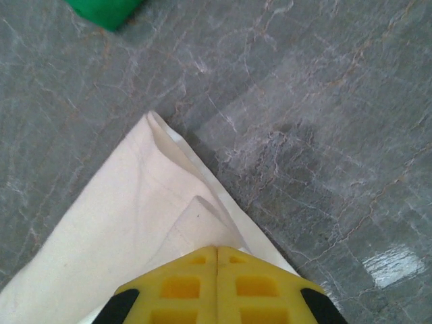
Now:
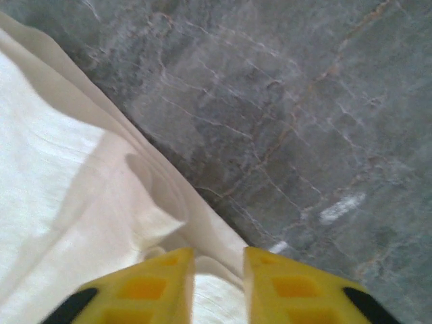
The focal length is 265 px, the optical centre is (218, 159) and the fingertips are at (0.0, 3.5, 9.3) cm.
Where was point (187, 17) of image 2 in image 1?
[297, 135]
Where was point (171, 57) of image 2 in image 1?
[282, 159]
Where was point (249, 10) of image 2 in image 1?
[341, 134]
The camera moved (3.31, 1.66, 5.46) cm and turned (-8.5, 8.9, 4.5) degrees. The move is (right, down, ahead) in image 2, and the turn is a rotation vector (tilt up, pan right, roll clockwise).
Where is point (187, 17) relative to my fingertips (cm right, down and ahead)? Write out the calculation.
Match in image 1: (297, 135)
Lens distortion: small
Without the rotation = (297, 135) rotated by (8.5, -8.9, -4.5) degrees = (252, 91)
Parallax in y = 91 - 17 = 74 px
Pixels from centre = 91 - 159 = -68 px
Depth = (focal length · move down - pixels from centre · move ahead) / parallax = (265 · 1.66 - (-68) · 5.46) / 74 = (439.9 - (-371.28)) / 74 = 811.18 / 74 = 11.0 cm
Right of the camera = (x - centre x) · depth / focal length = (187 - 218) · 11.0 / 265 = -1.3 cm
Down from the camera = (y - centre y) · depth / focal length = (17 - 159) · 11.0 / 265 = -5.9 cm
From the fingertips = (right, down, depth) - fingertips = (-1.3, -5.9, 11.0) - (0.0, 3.5, 9.3) = (-1.3, -9.4, 1.7) cm
Between the fingers? no
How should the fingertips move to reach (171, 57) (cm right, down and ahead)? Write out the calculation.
Match in image 1: (282, 159)
Lens distortion: small
Without the rotation = (282, 159) rotated by (8.5, -8.9, -4.5) degrees = (238, 116)
Parallax in x = 238 - 171 = 67 px
Pixels from centre = 238 - 218 = 20 px
Depth = (focal length · move right - pixels from centre · move ahead) / parallax = (265 · 3.31 - 20 · 5.46) / 67 = (877.15 - 109.2) / 67 = 767.95 / 67 = 11.5 cm
Right of the camera = (x - centre x) · depth / focal length = (171 - 218) · 11.5 / 265 = -2.0 cm
Down from the camera = (y - centre y) · depth / focal length = (57 - 159) · 11.5 / 265 = -4.4 cm
From the fingertips = (right, down, depth) - fingertips = (-2.0, -4.4, 11.5) - (0.0, 3.5, 9.3) = (-2.0, -7.9, 2.2) cm
Between the fingers? no
